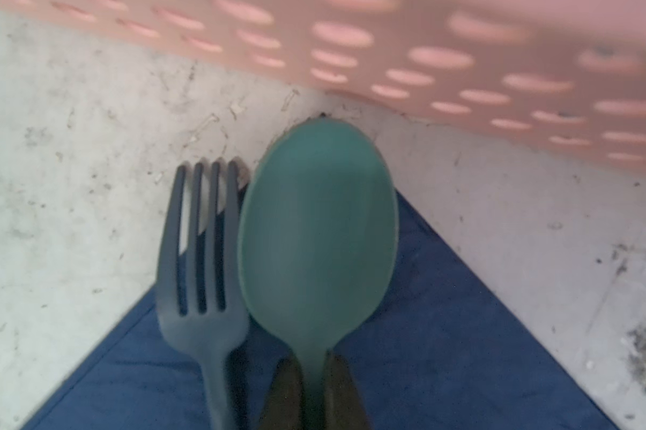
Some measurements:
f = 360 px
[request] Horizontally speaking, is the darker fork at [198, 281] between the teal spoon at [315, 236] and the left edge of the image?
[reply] yes
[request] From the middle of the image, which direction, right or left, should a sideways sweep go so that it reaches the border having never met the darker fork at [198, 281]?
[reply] right
